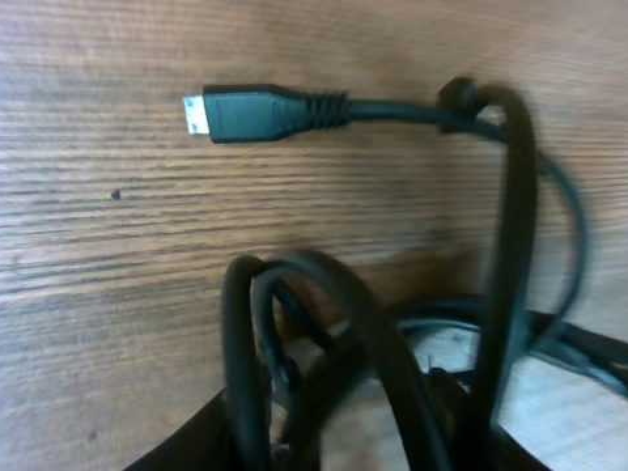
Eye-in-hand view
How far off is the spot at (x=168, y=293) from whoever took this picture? Around 13.1 centimetres.
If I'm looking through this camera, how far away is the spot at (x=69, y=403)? Around 13.0 centimetres.
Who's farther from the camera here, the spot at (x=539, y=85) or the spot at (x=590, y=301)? The spot at (x=590, y=301).
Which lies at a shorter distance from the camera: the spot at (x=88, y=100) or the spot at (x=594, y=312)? The spot at (x=88, y=100).
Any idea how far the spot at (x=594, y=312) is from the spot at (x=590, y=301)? Around 0.8 centimetres.
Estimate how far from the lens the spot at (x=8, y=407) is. Around 12.5 centimetres.
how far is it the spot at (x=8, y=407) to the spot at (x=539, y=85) Around 20.6 centimetres.
